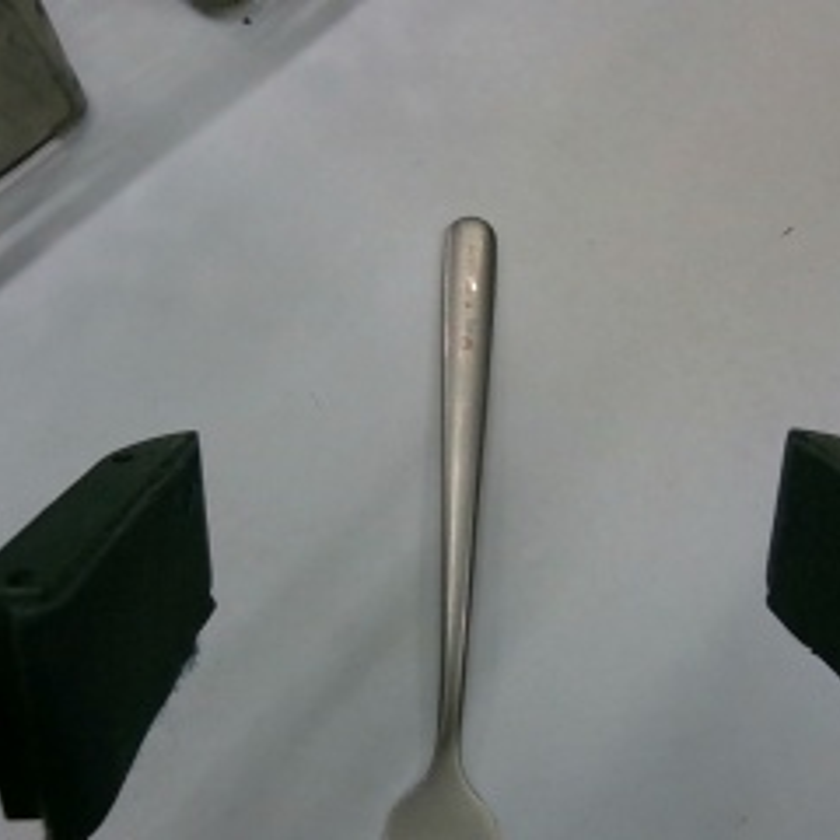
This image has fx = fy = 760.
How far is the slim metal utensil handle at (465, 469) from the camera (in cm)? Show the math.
True size: about 12.3 cm
Endpoints: (459, 730), (471, 219)
Apparent size = sqrt((471 - 459)^2 + (730 - 219)^2) = 511 px
Depth = focal length * true size / apparent size = 760 * 12.3 / 511 = 18.3 cm
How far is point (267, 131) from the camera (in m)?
0.204
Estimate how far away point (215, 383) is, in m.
0.180
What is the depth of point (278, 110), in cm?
20.6
